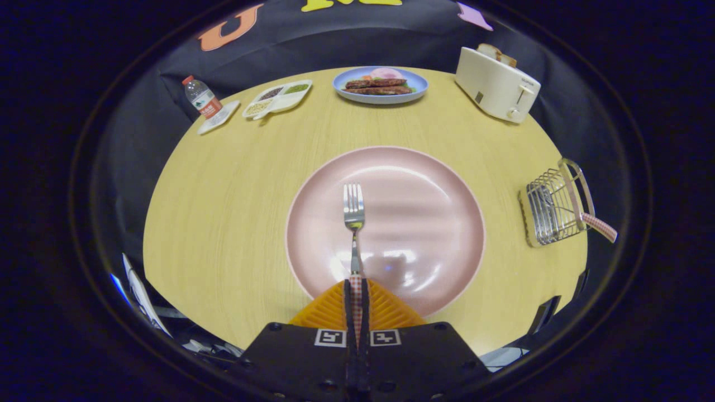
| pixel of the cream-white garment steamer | no cream-white garment steamer in view |
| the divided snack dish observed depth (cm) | 30.6 |
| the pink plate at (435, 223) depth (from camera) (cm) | 18.4 |
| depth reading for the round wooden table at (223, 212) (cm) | 20.9 |
